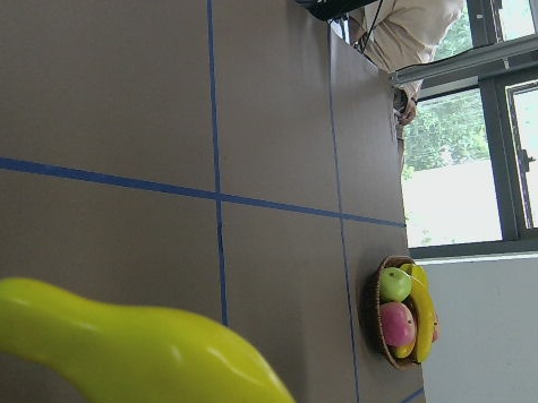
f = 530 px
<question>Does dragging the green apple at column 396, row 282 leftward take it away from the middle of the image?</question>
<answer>no</answer>
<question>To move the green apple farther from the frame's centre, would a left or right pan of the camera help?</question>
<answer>left</answer>
